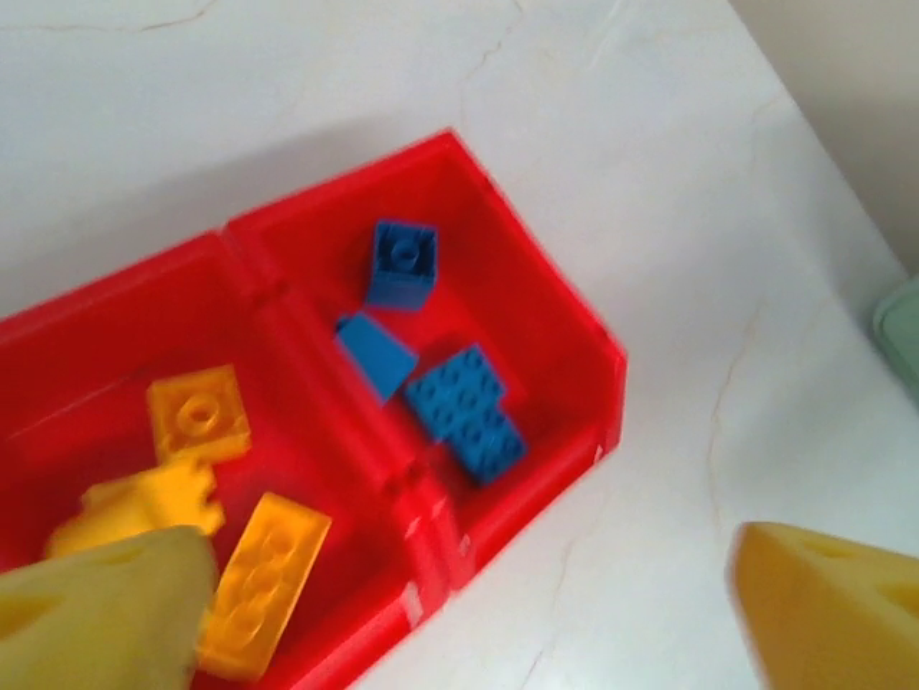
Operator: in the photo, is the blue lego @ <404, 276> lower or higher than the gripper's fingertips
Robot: higher
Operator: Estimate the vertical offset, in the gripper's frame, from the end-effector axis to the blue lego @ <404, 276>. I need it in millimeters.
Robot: 20 millimeters down
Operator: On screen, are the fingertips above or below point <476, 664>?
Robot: above
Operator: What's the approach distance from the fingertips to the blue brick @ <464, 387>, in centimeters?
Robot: roughly 18.6 centimeters
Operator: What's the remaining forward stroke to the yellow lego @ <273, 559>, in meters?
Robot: roughly 0.105 meters
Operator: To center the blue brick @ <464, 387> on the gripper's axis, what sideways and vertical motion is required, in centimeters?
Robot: 0.1 centimeters left and 7.5 centimeters down
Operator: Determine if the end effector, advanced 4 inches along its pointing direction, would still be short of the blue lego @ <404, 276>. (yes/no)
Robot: yes
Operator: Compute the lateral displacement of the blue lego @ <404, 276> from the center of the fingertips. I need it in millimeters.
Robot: 31 millimeters left
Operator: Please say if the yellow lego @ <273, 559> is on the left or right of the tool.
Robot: left
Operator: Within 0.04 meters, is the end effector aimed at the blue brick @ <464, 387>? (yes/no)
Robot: no
